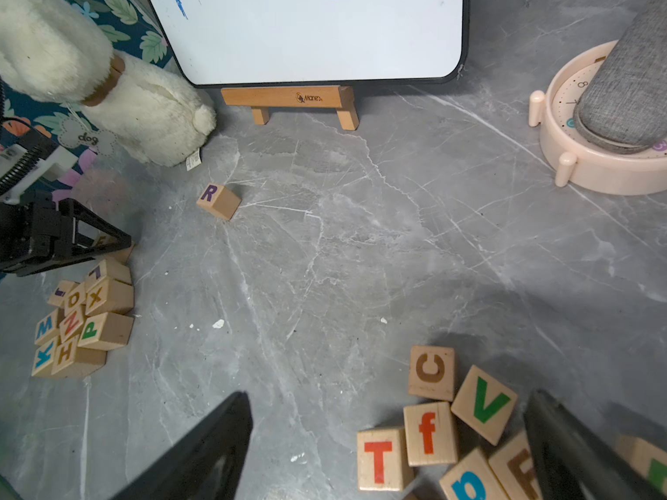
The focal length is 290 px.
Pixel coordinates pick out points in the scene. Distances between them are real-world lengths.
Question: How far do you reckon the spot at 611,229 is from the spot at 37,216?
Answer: 52.7 cm

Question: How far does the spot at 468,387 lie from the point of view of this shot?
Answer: 17.5 cm

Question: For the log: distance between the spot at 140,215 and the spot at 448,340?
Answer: 47.3 cm

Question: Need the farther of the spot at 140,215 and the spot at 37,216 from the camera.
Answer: the spot at 140,215

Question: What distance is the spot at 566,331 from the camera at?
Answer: 18.4 cm

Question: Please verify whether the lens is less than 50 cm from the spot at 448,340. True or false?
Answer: true

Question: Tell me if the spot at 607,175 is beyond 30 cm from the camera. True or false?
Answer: false

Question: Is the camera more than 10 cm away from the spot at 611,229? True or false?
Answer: true

